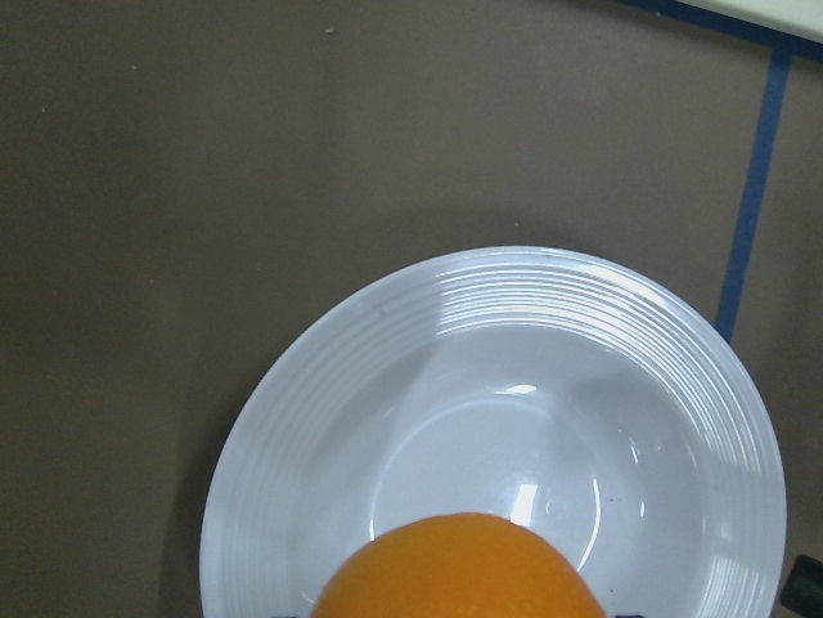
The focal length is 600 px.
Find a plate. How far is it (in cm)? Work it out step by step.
Pixel: (538, 386)
Edges: (230, 432), (773, 432)
Span in pixels = 773 − 230 = 543 px
Physical span ≈ 20.5 cm
Depth = focal length × physical span / span in pixels = 600 × 20.5 / 543 = 22.7 cm
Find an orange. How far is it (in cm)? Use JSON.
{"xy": [467, 565], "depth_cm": 13.0}
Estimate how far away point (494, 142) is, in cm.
24.4
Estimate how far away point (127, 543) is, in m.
0.234
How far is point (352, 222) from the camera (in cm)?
23.9
